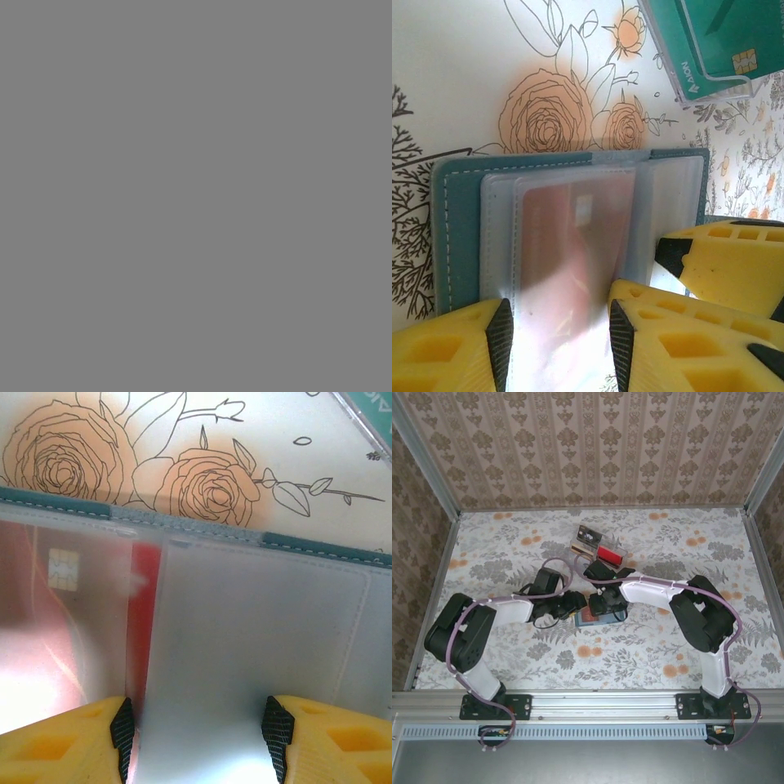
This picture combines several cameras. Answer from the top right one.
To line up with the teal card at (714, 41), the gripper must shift right.
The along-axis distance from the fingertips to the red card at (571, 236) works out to 2 cm.
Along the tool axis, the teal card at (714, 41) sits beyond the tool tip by 8 cm.
